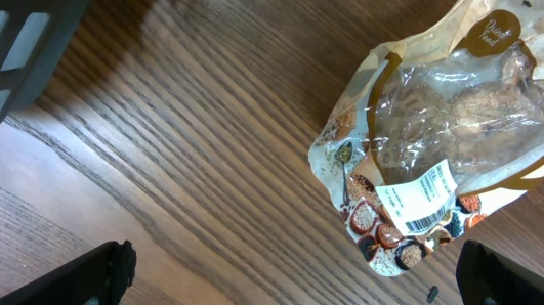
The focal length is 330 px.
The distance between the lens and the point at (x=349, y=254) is 0.21m.
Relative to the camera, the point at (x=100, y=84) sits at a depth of 0.19m.
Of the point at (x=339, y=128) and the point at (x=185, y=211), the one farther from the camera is the point at (x=185, y=211).
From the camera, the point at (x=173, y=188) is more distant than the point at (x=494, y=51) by 0.06m.
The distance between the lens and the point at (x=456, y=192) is 0.18m.
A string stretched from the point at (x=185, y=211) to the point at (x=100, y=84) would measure 0.09m.
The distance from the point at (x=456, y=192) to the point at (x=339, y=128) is 0.09m.
